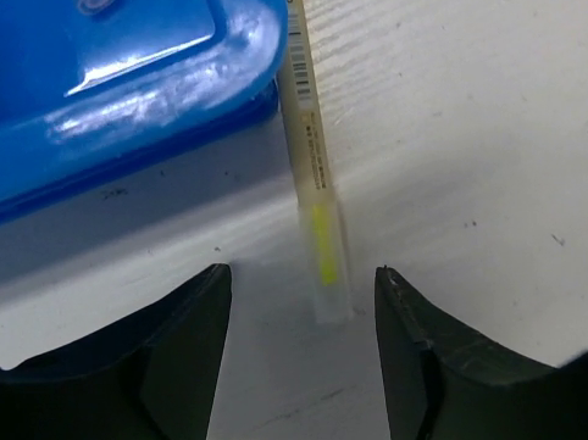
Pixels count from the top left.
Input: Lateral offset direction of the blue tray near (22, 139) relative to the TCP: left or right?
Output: It's left for the blue tray.
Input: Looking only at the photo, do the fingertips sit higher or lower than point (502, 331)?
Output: In the photo, the fingertips appear higher than point (502, 331).
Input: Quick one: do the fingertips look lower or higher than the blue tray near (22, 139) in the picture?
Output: The fingertips are lower in the picture.
